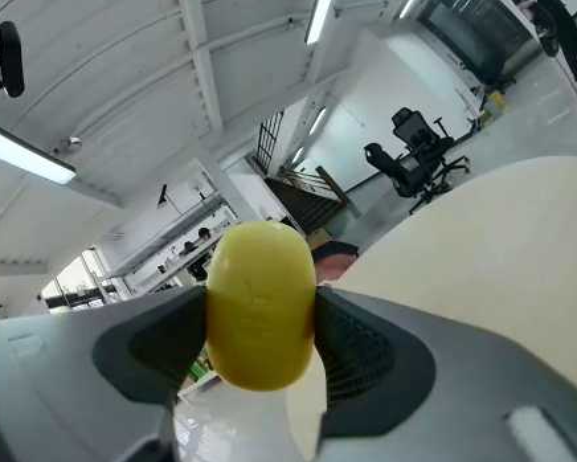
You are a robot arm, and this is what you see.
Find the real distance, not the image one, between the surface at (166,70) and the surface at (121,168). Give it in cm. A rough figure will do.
Approximately 144cm
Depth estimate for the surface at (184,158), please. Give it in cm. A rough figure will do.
Approximately 263cm
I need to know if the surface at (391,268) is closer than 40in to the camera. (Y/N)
Y
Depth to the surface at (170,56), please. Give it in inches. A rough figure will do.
Approximately 47in
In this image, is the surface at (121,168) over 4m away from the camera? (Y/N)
N
